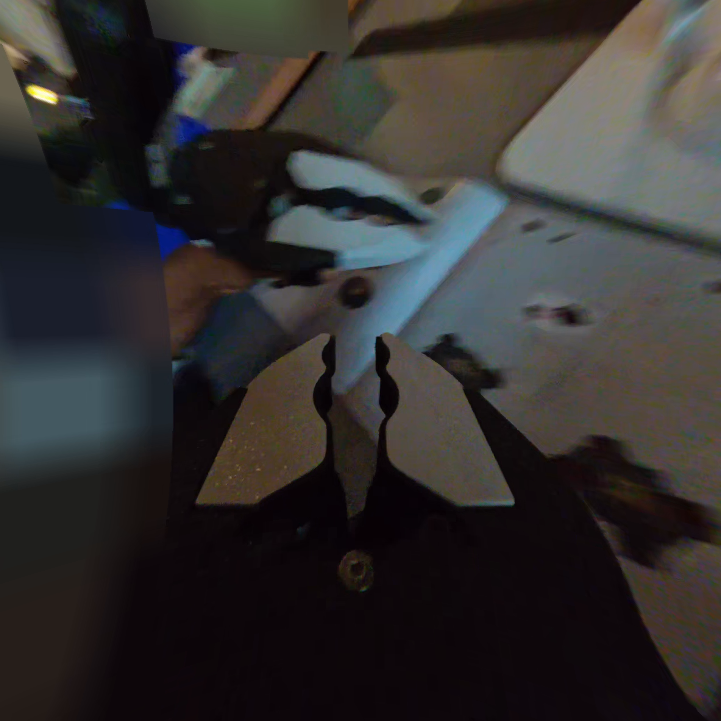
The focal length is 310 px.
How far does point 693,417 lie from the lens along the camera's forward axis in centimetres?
12.4

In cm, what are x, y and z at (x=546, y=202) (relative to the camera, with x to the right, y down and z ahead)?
(11.8, -10.0, 19.3)

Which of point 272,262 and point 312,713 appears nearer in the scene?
point 312,713

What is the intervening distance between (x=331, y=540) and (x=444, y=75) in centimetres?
42.2

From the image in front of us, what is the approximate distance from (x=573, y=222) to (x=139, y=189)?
9.48 inches

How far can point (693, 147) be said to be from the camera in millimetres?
156

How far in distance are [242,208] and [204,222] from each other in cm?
2.2

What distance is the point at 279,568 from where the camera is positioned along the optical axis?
0.162 feet

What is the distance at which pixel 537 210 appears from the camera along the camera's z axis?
7.65 inches

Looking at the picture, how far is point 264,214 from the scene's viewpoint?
178 millimetres

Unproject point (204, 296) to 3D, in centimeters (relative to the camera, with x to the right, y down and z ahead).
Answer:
(-12.3, -5.1, 23.9)

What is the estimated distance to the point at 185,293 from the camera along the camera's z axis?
0.230m

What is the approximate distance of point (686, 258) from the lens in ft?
0.471

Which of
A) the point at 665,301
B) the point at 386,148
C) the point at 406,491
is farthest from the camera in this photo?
the point at 386,148

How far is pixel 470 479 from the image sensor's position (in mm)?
68

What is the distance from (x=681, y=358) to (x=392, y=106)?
363 mm

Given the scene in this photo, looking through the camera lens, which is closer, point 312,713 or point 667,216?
point 312,713

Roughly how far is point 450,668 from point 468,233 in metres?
0.229

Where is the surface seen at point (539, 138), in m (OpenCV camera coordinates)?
(0.123, -0.153, 0.210)

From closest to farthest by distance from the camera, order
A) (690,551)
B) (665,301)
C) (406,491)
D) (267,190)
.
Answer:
(406,491), (690,551), (665,301), (267,190)

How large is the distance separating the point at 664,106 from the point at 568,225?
8.0 cm

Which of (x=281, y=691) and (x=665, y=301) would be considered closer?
(x=281, y=691)

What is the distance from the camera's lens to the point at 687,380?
12.9cm
